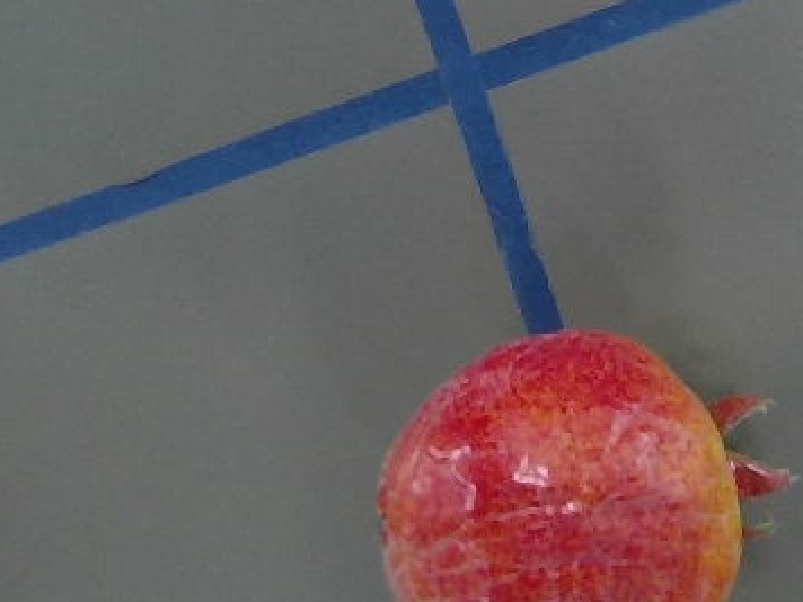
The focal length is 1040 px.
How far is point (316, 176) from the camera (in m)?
0.278
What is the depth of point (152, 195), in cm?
28.6
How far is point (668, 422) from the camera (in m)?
0.210
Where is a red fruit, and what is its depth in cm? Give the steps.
Position in the image: (560, 494)
Opposite edges: (403, 430), (726, 597)
Size in pixels = sqrt((726 - 403)**2 + (597 - 430)**2) = 364 px
Physical size ~ 7.5 cm
Distance from the camera = focal length * physical size / size in pixels = 1040 * 7.5 / 364 = 21.4 cm
